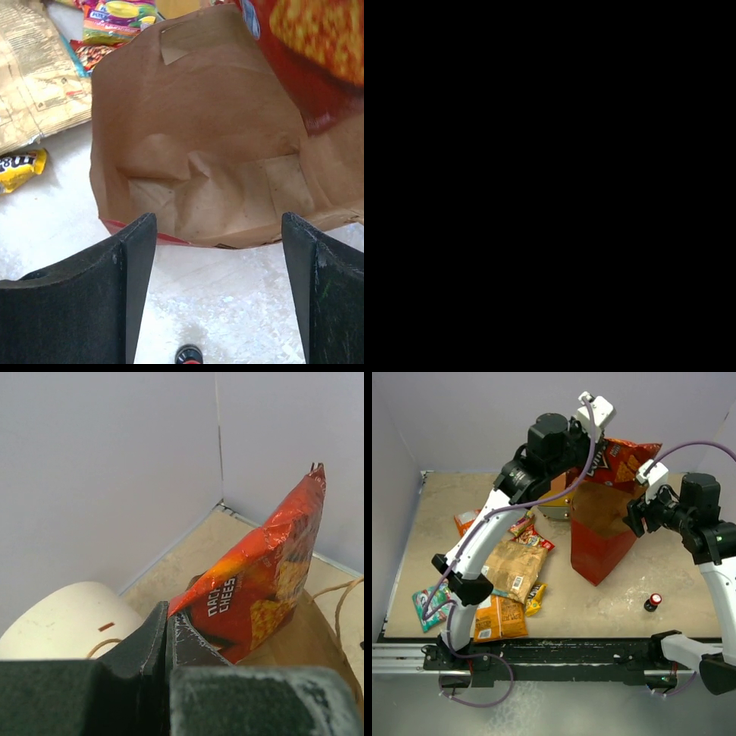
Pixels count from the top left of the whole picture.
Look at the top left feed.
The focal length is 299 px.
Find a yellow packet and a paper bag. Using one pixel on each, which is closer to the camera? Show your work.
Yellow packet: pixel (7, 170), depth ≈ 41.5 cm
Paper bag: pixel (224, 151), depth ≈ 48.7 cm
Comparison: 41.5 < 48.7
Closer to the camera: yellow packet
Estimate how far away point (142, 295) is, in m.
0.12
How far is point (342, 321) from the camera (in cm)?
7.6
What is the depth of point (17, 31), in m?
0.45
